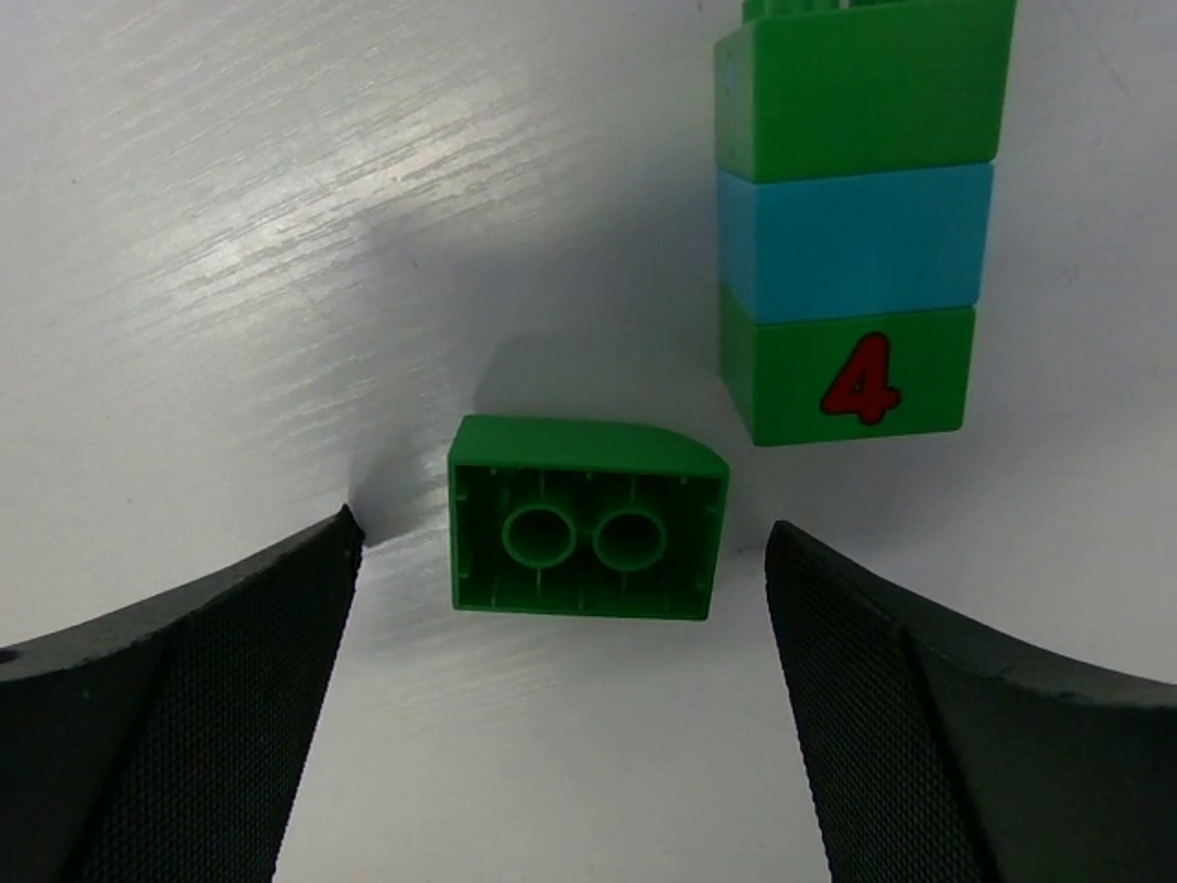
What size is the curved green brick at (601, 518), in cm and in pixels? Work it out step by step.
Real size ≈ 4.7 cm
Edges: (448, 510), (722, 526)
Size in the image = √((722 − 448)² + (526 − 510)²) = 274 px
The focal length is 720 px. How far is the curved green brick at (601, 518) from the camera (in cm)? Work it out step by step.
Depth = focal length × real size / size in the image = 720 × 4.7 / 274 = 12.4 cm
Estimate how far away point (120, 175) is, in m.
0.123
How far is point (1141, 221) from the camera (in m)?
0.123
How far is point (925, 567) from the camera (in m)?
0.154
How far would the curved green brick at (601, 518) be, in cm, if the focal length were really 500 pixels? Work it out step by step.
Depth = focal length × real size / size in the image = 500 × 4.7 / 274 = 8.6 cm
